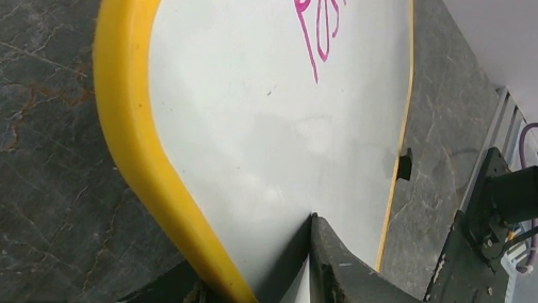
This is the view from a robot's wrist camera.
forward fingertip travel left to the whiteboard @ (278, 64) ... 0.4 in
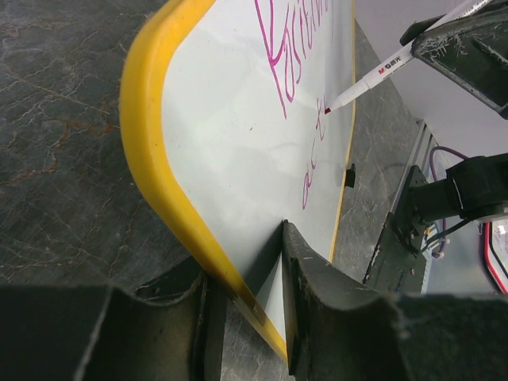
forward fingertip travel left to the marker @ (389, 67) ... 4.4 in
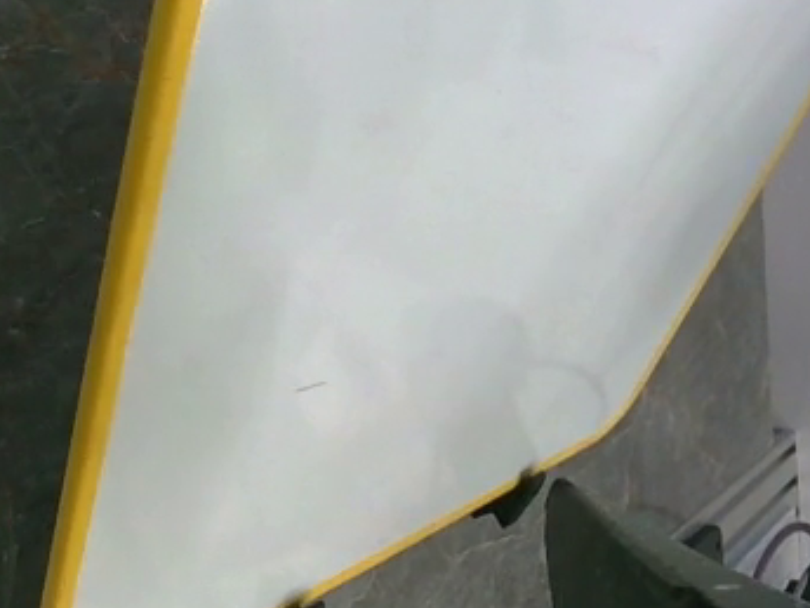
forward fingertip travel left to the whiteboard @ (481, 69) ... 4.3 in
